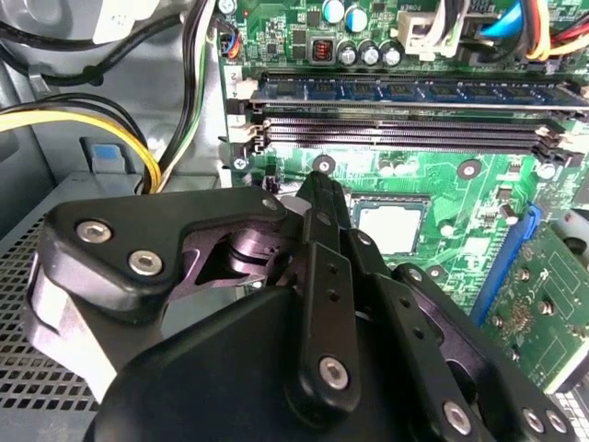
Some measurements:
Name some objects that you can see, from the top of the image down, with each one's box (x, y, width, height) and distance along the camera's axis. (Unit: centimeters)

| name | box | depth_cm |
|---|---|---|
| black cable | [158, 0, 49, 170] | 14.4 |
| green circuit board | [222, 0, 367, 76] | 15.2 |
| green motherboard | [219, 0, 370, 392] | 18.6 |
| white power connector | [398, 11, 66, 50] | 12.8 |
| black cable | [0, 14, 181, 73] | 17.2 |
| black cable | [211, 15, 28, 39] | 14.2 |
| black cable | [0, 21, 106, 31] | 10.4 |
| blue RAM module | [250, 79, 339, 33] | 14.0 |
| yellow cable | [0, 110, 162, 83] | 10.7 |
| green circuit board | [248, 148, 340, 164] | 21.0 |
| green circuit board | [483, 223, 106, 170] | 18.3 |

